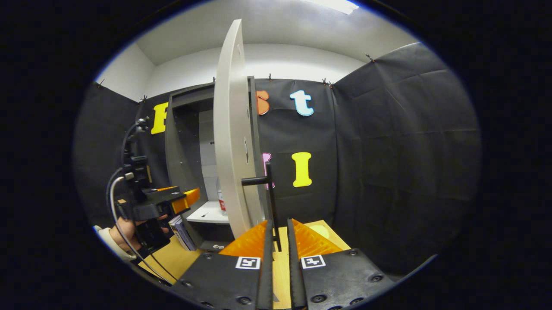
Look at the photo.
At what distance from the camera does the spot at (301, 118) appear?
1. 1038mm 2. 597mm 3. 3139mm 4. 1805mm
1
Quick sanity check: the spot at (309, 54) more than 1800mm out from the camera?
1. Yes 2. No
2
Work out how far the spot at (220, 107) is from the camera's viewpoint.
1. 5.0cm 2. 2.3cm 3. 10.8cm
3
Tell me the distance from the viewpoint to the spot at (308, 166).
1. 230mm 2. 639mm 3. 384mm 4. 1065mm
4
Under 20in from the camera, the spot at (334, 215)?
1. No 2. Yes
1
